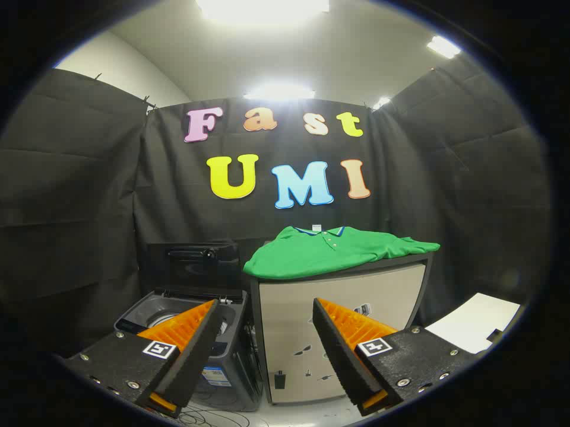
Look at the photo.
Query: Distance between the beige cabinet at pixel <290, 320> and the green polo shirt at pixel <327, 252> please
Result: approximately 19 cm
Query: How much distance separates the camera from the green polo shirt at pixel <327, 252>?
Result: approximately 42 cm
Query: Give me the direct distance from the spot at pixel <355, 86> to the dark washing machine at pixel <226, 361>.
Result: approximately 355 cm
Query: What is the depth value of the dark washing machine at pixel <226, 361>?
Result: approximately 33 cm
Query: ok so the spot at pixel <300, 114> and the spot at pixel <133, 312>, which one is further away from the camera in this shot
Result: the spot at pixel <300, 114>
Query: From the camera's point of view, is the beige cabinet at pixel <290, 320> or the spot at pixel <200, 279> farther away?
Result: the spot at pixel <200, 279>
Query: Taking depth into account, what's the distance between the spot at pixel <133, 312> and the spot at pixel <326, 109>?
Result: approximately 172 cm
